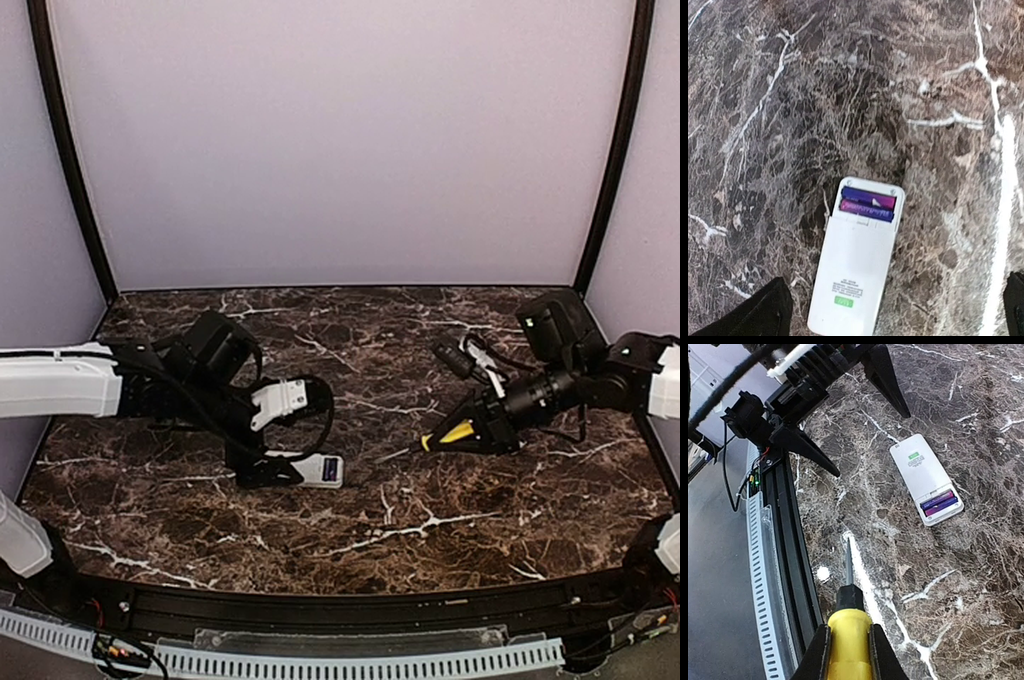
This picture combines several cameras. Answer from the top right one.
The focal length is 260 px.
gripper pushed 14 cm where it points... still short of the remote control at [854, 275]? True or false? false
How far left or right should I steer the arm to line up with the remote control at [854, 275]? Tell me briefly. About 3 cm left.
